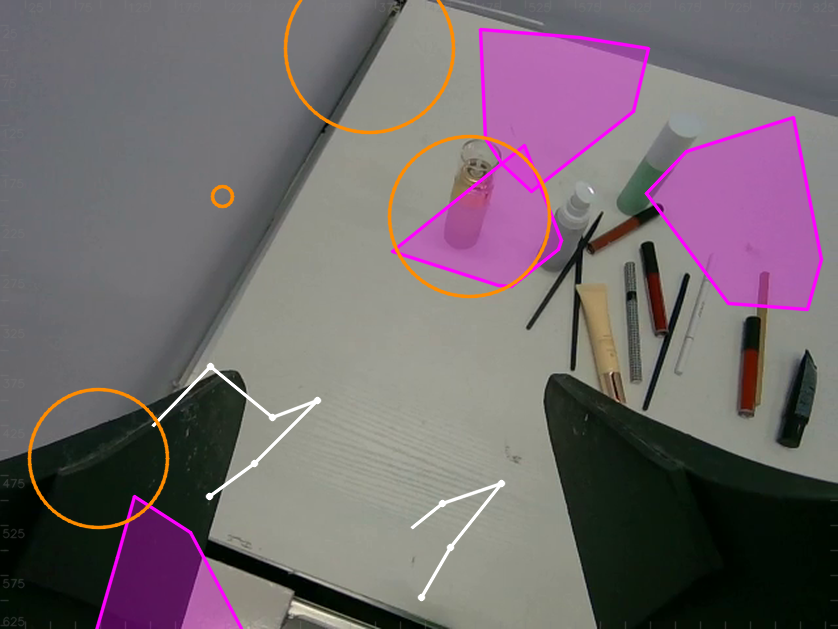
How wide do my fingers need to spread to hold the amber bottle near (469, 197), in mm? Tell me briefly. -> 34 mm, roughly.
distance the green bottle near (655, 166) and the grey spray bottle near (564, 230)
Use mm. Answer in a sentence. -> I get 124 mm.
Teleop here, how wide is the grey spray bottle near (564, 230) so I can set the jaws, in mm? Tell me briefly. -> roughly 29 mm
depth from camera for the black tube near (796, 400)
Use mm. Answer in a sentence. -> It's 456 mm away.
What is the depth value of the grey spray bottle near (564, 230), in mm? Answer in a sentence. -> The camera is 457 mm from the grey spray bottle near (564, 230).
